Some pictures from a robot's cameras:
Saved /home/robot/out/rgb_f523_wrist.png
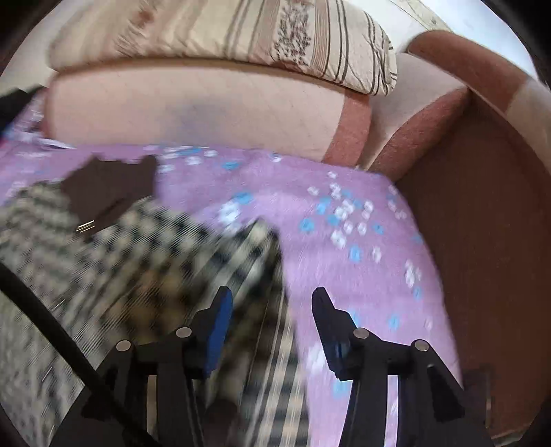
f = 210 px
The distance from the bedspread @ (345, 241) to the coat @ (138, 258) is 11 inches.
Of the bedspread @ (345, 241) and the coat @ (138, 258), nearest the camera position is the coat.
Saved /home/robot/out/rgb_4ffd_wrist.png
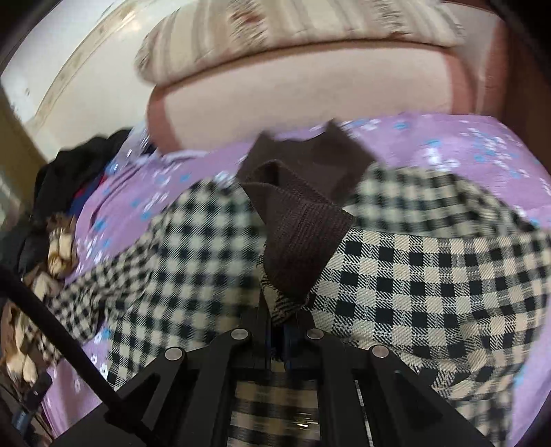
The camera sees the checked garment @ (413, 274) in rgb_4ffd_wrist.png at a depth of 5 inches.
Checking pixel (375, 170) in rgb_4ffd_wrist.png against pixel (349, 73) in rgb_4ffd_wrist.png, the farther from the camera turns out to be pixel (349, 73) in rgb_4ffd_wrist.png.
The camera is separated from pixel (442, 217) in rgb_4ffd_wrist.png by 6 inches.
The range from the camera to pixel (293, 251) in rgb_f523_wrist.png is 10 inches.
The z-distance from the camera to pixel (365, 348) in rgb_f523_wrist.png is 3 inches.
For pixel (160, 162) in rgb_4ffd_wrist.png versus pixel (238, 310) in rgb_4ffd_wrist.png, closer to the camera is pixel (238, 310) in rgb_4ffd_wrist.png.
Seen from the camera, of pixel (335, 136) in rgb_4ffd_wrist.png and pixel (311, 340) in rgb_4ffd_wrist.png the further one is pixel (335, 136) in rgb_4ffd_wrist.png.
